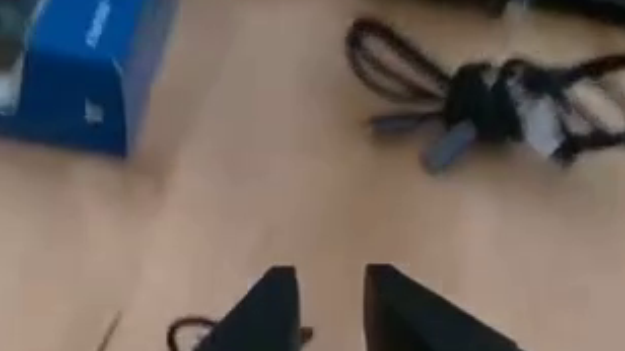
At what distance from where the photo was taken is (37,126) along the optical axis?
0.30m

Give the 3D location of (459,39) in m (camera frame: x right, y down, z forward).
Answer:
(0.089, -0.083, 0.407)

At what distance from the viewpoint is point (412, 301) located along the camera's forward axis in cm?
9.1

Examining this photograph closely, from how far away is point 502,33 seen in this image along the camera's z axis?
1.364 feet

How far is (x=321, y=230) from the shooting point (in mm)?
310

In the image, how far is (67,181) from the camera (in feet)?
0.99

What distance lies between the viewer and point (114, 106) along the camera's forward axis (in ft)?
0.93

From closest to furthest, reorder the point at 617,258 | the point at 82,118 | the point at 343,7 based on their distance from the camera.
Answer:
the point at 82,118
the point at 617,258
the point at 343,7

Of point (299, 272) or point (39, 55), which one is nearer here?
point (39, 55)

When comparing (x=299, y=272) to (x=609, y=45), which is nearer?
(x=299, y=272)

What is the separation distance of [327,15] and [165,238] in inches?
7.10

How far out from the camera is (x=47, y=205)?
0.958 ft

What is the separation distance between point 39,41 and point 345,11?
199mm

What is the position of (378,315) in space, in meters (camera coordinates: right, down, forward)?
(0.010, 0.021, 0.098)

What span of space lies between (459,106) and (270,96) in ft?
0.33

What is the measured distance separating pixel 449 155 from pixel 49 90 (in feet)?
0.64

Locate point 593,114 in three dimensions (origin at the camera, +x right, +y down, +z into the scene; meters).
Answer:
(0.162, -0.035, 0.389)

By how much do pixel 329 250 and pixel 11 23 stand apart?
169 millimetres

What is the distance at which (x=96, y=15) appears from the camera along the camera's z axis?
275 millimetres

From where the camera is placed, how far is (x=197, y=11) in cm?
38.4

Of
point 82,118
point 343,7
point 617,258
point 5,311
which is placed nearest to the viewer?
point 5,311

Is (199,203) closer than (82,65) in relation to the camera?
No

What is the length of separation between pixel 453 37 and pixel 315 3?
3.40 inches
